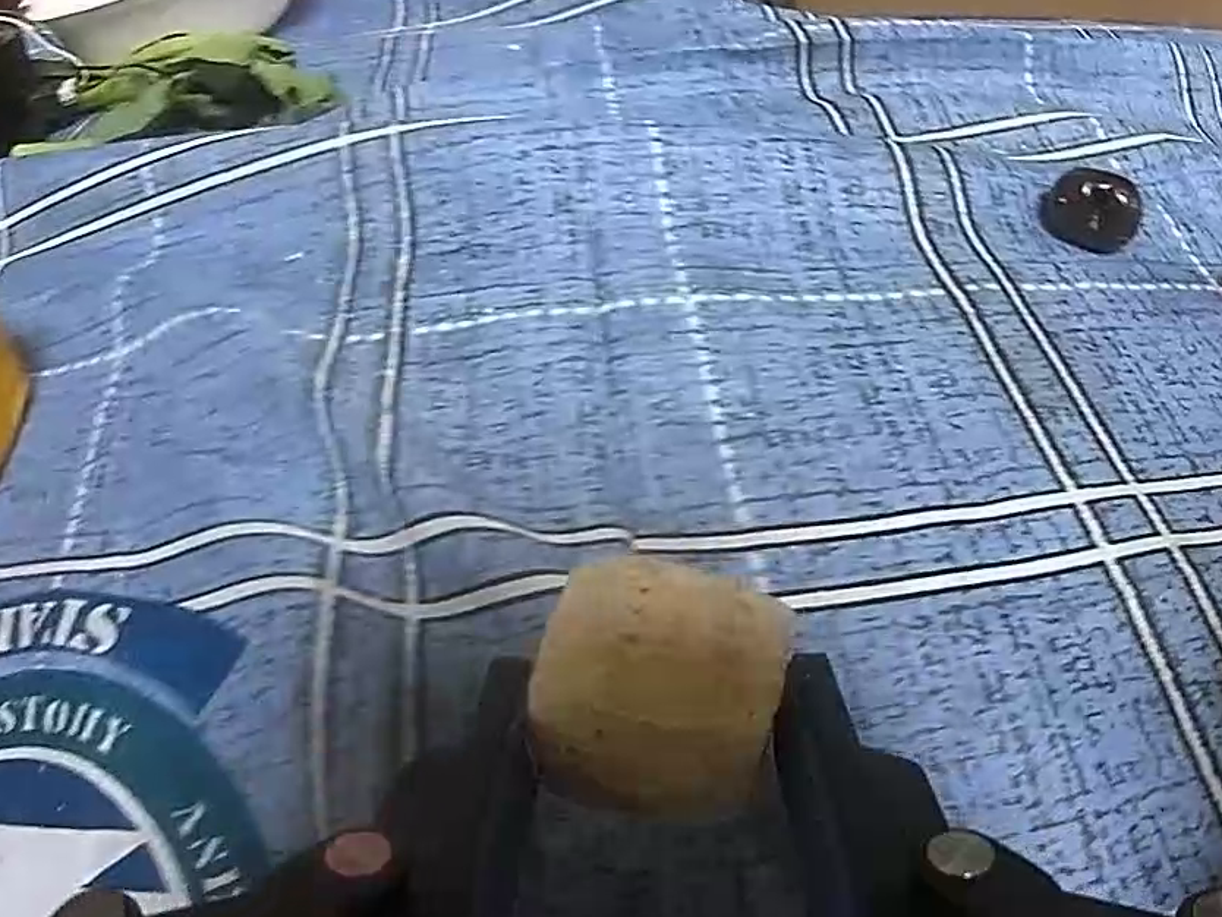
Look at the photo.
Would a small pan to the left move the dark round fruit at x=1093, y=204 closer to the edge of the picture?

yes

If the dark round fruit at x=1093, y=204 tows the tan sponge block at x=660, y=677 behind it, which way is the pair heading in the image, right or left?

right

